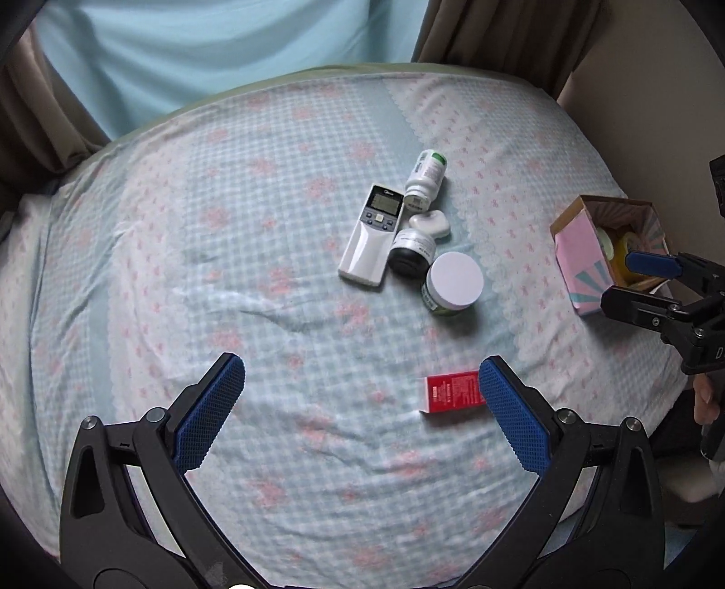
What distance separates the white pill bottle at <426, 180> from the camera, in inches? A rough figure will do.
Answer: 15 inches
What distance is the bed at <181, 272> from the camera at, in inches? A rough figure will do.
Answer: 14 inches
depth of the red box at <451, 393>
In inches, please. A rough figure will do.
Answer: 11 inches
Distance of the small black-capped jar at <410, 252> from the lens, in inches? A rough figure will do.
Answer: 13 inches
